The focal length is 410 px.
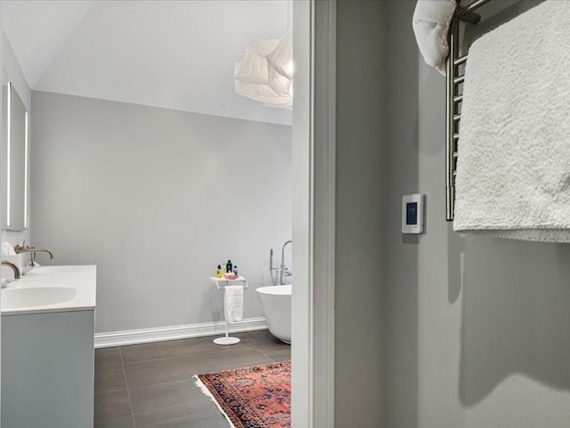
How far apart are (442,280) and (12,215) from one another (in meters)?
2.64

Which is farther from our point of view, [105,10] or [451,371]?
[105,10]

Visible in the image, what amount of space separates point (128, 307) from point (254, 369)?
1413mm

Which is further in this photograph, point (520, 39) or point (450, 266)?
point (450, 266)

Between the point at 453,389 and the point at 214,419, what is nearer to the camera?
the point at 453,389

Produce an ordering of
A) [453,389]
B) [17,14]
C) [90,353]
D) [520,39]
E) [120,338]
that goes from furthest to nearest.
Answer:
[120,338], [17,14], [90,353], [453,389], [520,39]

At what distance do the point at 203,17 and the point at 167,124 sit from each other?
3.51 feet

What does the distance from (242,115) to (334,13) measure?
3107 mm

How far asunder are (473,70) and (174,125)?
11.3 feet

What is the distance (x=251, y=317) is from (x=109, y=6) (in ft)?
10.1

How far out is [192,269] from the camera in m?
4.07

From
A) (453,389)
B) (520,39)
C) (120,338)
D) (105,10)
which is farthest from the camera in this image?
(120,338)

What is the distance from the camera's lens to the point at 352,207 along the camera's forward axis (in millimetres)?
1281

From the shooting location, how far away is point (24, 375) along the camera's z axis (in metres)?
1.71

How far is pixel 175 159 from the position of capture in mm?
3985

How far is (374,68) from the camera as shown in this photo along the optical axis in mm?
1333

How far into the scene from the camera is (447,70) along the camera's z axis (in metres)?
1.03

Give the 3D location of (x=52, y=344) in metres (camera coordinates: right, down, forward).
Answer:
(-0.97, 0.54, 1.72)

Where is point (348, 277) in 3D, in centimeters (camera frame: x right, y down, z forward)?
(19, 19, 127)

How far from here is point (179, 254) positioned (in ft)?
13.2

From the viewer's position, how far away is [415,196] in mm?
1205

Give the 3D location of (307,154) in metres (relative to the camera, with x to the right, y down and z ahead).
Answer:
(0.07, -0.18, 1.25)

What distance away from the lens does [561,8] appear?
0.75 metres
